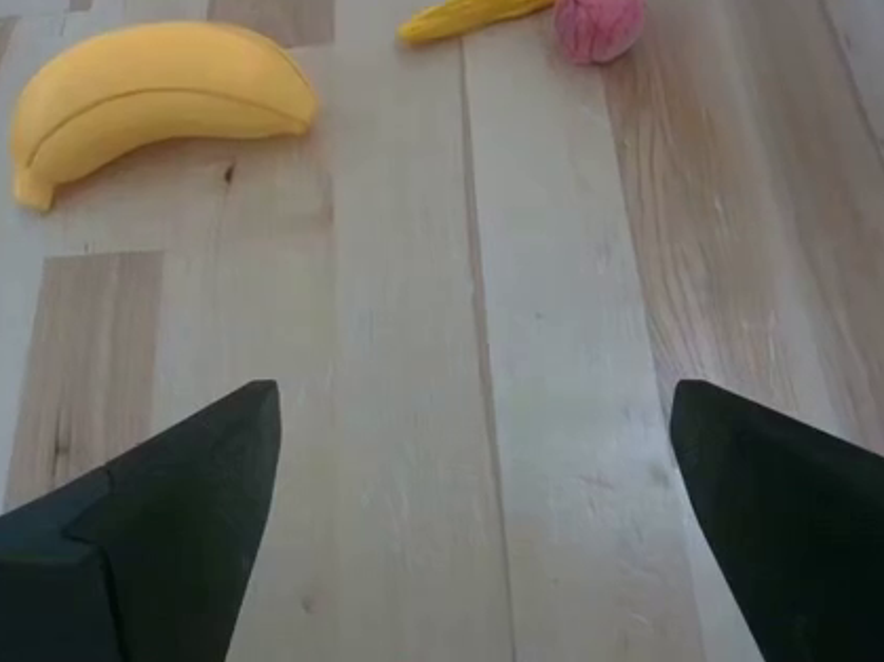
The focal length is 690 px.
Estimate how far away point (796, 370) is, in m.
0.182
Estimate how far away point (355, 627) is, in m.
0.166
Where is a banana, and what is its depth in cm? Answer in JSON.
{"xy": [161, 100], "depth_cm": 19.9}
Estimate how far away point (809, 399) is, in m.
0.179
